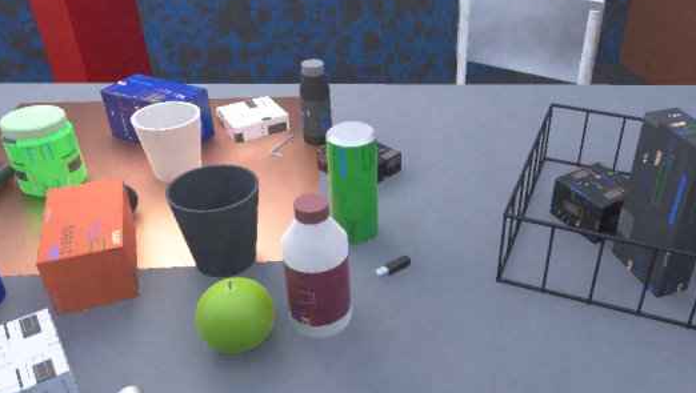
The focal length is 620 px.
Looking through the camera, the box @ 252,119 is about 93.0 cm away.
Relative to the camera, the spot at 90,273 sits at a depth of 62.7 cm.
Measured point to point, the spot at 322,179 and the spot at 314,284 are 29.4 cm apart.
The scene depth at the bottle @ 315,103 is 87.4 cm.
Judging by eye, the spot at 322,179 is 83.3 cm from the camera.
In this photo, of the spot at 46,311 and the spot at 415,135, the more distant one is the spot at 415,135.
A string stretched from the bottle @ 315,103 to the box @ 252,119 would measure 11.0 cm.
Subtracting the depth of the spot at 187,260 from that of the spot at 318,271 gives -15.3 cm.
